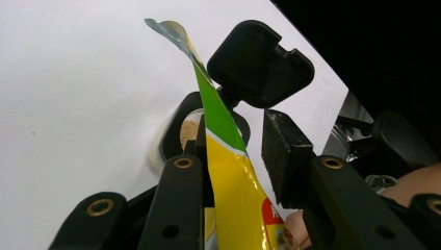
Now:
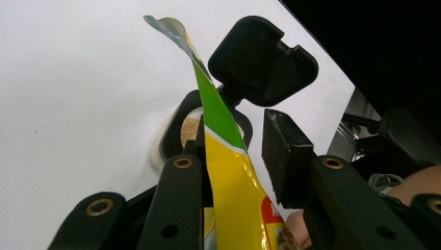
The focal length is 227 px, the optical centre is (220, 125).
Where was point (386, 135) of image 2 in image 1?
[379, 137]
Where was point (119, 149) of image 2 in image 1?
[117, 150]
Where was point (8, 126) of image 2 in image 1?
[6, 127]
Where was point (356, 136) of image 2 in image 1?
[349, 139]
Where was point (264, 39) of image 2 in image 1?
[262, 42]
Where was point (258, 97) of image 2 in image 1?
[256, 99]
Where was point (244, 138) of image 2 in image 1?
[243, 139]
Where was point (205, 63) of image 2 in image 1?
[205, 65]
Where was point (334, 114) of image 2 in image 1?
[328, 116]
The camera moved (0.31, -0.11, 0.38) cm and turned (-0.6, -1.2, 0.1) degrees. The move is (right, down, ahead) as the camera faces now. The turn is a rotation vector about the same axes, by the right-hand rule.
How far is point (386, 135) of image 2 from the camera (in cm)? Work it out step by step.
In image 1: (379, 137)
Lens distortion: small
With the camera's turn undone = (379, 137) rotated by (0.6, 1.2, -0.1) degrees = (386, 134)
Disparity in y = 134 - 135 = -1 px, too small to triangulate
Depth ≈ 34.7 cm
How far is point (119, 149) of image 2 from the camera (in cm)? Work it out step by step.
In image 1: (117, 150)
Lens distortion: small
With the camera's turn undone = (117, 150) rotated by (0.6, 1.2, -0.1) degrees = (123, 148)
Disparity in x = 123 - 119 = 4 px, too small to triangulate
Depth ≈ 24.0 cm
